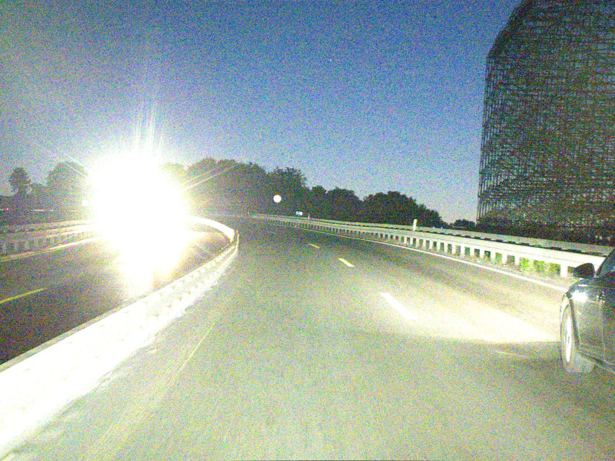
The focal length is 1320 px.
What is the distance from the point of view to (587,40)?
209 feet

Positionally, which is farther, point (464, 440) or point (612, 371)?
point (612, 371)

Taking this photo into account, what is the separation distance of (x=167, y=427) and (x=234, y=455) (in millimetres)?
1139

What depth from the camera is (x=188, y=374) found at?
12.3 metres

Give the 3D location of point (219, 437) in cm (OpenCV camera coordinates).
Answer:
(-59, 138, 886)

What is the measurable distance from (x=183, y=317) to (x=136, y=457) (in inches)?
379

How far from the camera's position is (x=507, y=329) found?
17.2 m

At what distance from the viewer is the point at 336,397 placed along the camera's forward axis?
10.7 metres

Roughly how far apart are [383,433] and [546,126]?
71.2 m

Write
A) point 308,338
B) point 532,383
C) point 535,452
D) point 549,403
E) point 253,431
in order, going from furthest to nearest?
point 308,338 > point 532,383 > point 549,403 > point 253,431 > point 535,452

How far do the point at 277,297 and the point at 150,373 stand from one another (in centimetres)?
1051

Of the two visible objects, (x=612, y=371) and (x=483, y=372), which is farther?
(x=483, y=372)

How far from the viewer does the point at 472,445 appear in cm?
860

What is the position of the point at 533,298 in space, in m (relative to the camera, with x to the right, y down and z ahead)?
(4.02, 1.20, 23.35)

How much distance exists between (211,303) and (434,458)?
13.3 metres

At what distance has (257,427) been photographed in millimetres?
9296

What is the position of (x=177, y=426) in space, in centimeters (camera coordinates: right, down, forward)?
(-92, 138, 933)

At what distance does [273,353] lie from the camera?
14.0 meters

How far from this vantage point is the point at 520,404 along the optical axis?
34.6 ft

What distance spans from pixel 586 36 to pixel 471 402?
2176 inches

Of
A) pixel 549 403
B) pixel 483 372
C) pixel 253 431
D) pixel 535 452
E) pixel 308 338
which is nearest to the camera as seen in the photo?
pixel 535 452

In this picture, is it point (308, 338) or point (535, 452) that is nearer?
point (535, 452)

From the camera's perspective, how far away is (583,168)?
63259 millimetres
